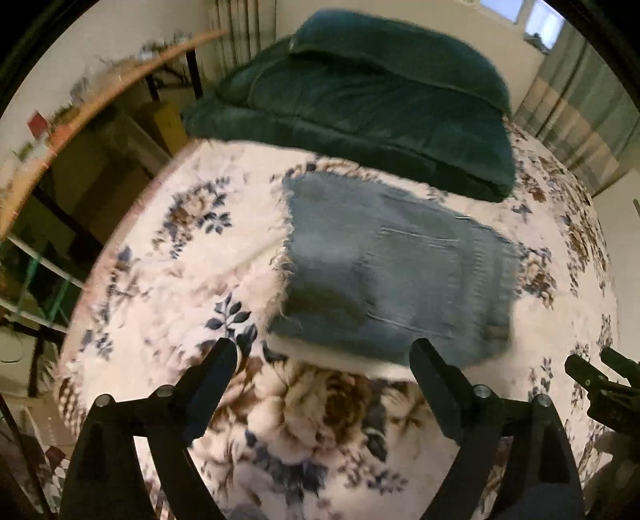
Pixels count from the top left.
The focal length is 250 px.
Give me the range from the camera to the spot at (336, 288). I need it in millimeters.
Depth: 296 mm.

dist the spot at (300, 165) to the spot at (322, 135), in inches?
About 3.6 in apart.

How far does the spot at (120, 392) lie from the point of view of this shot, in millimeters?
I'd estimate 325 mm.

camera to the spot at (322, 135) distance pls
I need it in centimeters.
52.0 cm from the camera.

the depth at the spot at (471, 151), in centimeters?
Estimated at 48.0 cm.

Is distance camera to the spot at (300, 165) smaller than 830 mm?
Yep.

